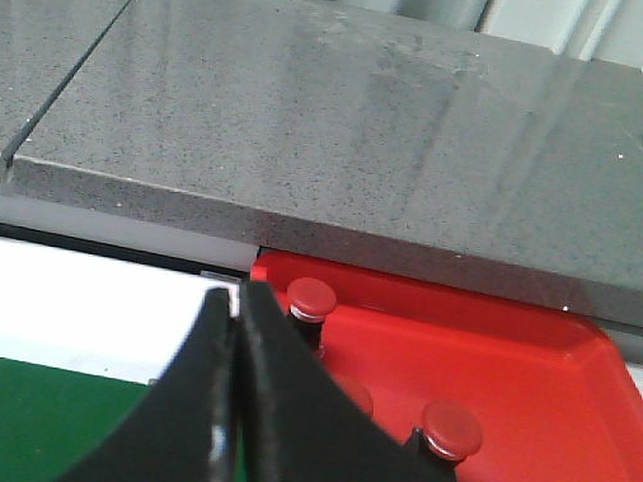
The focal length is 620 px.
In the tool frame, the red button @ (453,430) is offset from the fingertips by 0.133 metres to the right, 0.223 metres down and 0.213 metres forward.
